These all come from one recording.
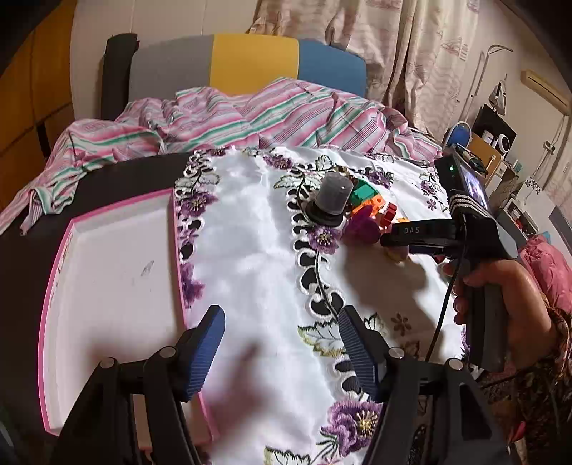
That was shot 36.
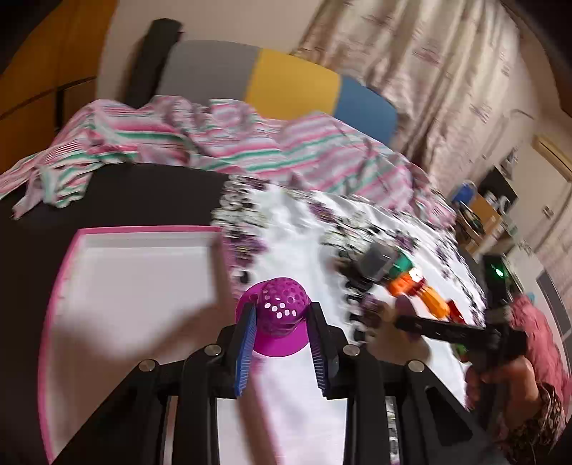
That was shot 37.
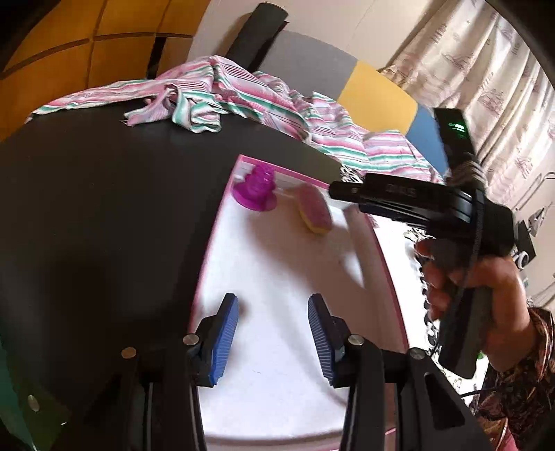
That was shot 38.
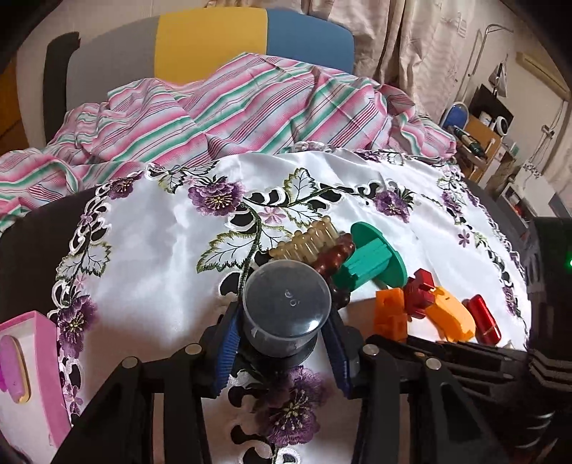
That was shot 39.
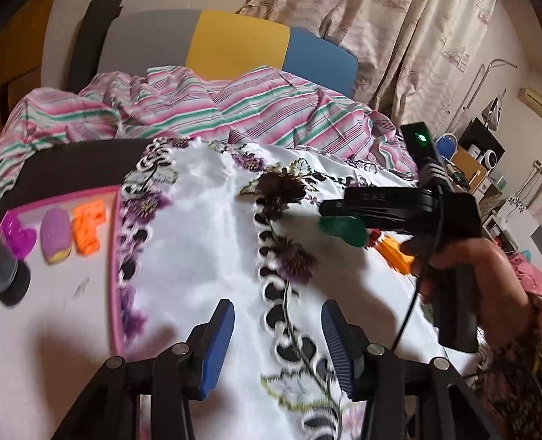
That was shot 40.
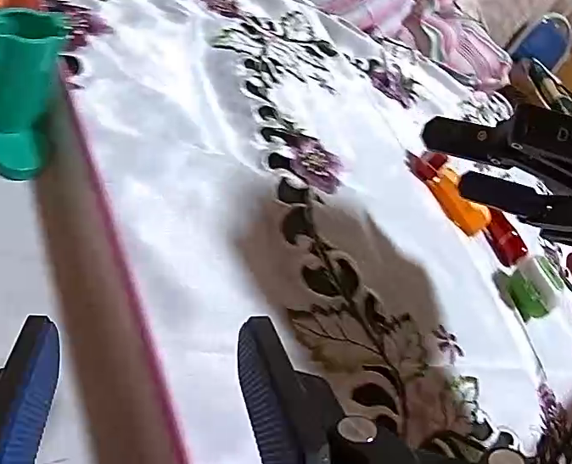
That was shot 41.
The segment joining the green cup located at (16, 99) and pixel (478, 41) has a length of eight hundred eighty-three millimetres.
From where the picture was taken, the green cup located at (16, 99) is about one hundred ninety-one millimetres away.
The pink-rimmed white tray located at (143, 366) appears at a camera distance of one hundred fifty-three millimetres.
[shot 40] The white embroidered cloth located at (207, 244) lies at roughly two hundred thirty-five millimetres from the camera.
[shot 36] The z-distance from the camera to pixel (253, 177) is three hundred sixty-three millimetres.
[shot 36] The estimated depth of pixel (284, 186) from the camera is three hundred fifty-seven millimetres.
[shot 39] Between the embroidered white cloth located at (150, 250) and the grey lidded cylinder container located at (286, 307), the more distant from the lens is the embroidered white cloth.
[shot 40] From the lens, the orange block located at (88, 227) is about one hundred eighty millimetres away.
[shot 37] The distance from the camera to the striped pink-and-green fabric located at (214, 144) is five hundred twenty-four millimetres.
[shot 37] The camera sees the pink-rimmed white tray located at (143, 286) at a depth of one hundred ninety-four millimetres.
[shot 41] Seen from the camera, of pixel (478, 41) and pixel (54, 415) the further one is pixel (478, 41).
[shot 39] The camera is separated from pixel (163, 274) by one hundred sixty-three millimetres.
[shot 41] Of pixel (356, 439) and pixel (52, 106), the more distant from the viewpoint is pixel (52, 106).
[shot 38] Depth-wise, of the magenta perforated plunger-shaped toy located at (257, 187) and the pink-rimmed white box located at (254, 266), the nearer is the pink-rimmed white box.
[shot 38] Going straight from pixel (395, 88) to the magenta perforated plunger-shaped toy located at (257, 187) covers one thousand twelve millimetres.
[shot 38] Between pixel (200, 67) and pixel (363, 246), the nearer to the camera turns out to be pixel (363, 246).
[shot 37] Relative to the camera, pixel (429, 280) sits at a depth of three hundred ninety-six millimetres.
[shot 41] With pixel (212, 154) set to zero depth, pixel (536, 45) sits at one thousand seven hundred nineteen millimetres.
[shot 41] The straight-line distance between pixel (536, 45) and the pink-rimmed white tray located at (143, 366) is two thousand three hundred forty-eight millimetres.
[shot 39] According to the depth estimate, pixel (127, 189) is two hundred seventeen millimetres from the camera.
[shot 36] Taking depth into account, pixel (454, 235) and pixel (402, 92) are one thousand three hundred seventy-three millimetres apart.
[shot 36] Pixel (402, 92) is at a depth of nine hundred thirty-four millimetres.
